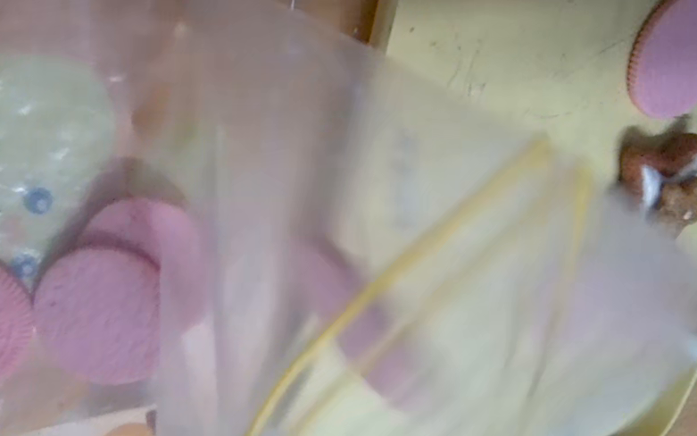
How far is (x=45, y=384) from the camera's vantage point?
17.2 cm

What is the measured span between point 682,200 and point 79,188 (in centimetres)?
24.6

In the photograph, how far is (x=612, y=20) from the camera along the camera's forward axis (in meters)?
0.236

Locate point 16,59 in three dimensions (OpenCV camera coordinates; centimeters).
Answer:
(-8.3, -3.7, 13.7)

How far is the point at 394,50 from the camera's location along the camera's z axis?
193 millimetres

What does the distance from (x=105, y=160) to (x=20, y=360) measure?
0.064 m

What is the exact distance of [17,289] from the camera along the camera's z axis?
0.516 ft

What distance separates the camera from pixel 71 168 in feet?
0.504

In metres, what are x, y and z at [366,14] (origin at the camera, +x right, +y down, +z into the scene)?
(0.003, -0.057, 0.186)

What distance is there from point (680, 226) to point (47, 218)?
0.879 ft

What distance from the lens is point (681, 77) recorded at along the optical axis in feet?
0.870

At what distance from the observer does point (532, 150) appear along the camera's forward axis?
24.2 cm

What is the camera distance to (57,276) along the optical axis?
16.0 centimetres

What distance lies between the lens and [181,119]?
165 mm

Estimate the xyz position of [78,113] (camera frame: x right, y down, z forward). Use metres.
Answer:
(-0.072, -0.026, 0.149)
